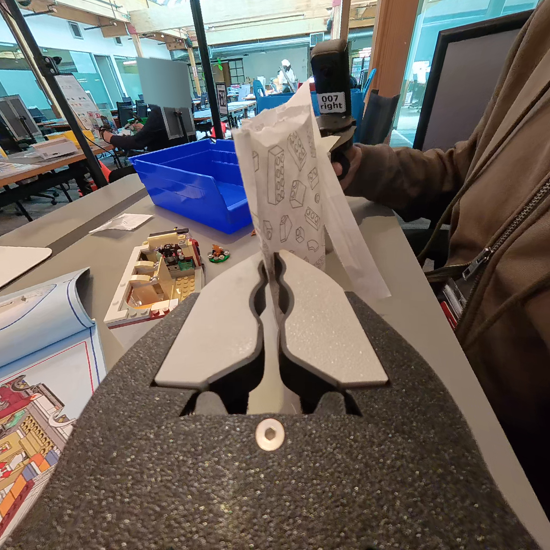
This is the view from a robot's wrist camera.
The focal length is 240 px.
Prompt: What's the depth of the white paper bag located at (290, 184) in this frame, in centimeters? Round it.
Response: 13 cm

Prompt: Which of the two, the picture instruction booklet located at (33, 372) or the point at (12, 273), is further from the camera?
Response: the point at (12, 273)

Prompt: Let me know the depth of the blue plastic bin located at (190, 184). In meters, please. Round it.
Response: 0.39 m

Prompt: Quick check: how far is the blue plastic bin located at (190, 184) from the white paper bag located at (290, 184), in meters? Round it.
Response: 0.31 m

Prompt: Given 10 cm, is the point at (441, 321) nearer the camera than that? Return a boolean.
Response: false

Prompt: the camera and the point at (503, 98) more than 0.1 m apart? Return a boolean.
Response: true

